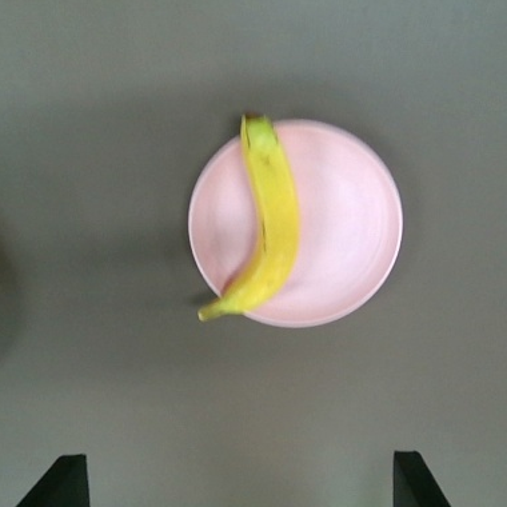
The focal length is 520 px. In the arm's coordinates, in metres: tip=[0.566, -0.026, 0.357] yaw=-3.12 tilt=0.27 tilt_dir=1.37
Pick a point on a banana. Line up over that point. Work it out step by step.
Banana: at (267, 268)
Going straight down, the gripper lands at: (280, 207)
Error right in the image ≈ -0.013 m
Error up in the image ≈ -0.060 m
Image right, in the arm's axes = (cos(yaw), sin(yaw)) = (cos(-3.12), sin(-3.12)) = (-1.000, -0.022)
Image up, in the arm's axes = (-sin(yaw), cos(yaw)) = (0.022, -1.000)
Move = error right × image right + error up × image up = -0.013 × (-1.000, -0.022) + (-0.060) × (0.022, -1.000) = (0.012, 0.060) m
Goal = tip + move = (0.566, -0.026) + (0.012, 0.060) = (0.578, 0.034) m
Length of the move = √(0.012² + 0.060²) = 0.061 m
Lined up before the move (within 0.02 m)? 0.061 ≥ 0.02, so no
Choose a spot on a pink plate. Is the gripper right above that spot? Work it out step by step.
Pink plate: at (350, 208)
Going straight down, the gripper lands at: (280, 207)
Error right in the image ≈ 0.064 m
Error up in the image ≈ -0.008 m
Image right, in the arm's axes = (cos(yaw), sin(yaw)) = (cos(-3.12), sin(-3.12)) = (-1.000, -0.022)
Image up, in the arm's axes = (-sin(yaw), cos(yaw)) = (0.022, -1.000)
Move = error right × image right + error up × image up = 0.064 × (-1.000, -0.022) + (-0.008) × (0.022, -1.000) = (-0.064, 0.007) m
Goal = tip + move = (0.566, -0.026) + (-0.064, 0.007) = (0.502, -0.019) m
Length of the move = √((-0.064)² + 0.007²) = 0.064 m
Lined up (within 0.02 m)? 0.064 ≥ 0.02, so no
